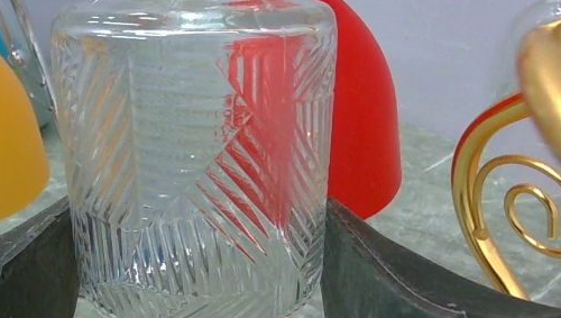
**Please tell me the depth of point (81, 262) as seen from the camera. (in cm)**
11.8

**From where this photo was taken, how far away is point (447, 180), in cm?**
50.7

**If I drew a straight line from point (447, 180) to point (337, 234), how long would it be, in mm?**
412

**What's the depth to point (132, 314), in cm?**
10.8

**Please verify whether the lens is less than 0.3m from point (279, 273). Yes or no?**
yes

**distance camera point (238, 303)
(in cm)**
10.9

